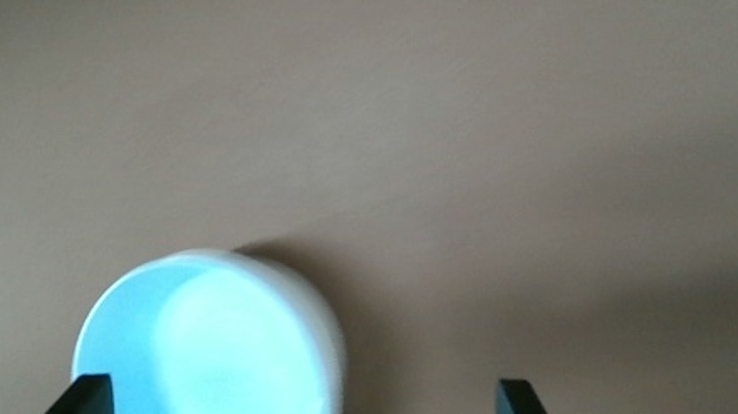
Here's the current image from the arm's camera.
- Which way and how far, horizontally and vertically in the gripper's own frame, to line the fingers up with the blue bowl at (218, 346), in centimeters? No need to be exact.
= left 5, then down 5
